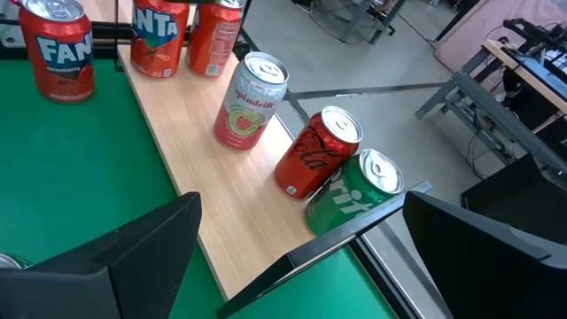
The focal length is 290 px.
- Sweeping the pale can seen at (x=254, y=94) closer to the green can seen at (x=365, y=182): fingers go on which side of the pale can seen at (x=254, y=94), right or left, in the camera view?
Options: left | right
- left
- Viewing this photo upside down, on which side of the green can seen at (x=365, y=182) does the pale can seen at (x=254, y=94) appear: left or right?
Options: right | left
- right
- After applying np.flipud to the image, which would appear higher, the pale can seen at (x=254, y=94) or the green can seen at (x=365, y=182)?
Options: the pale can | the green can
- the green can
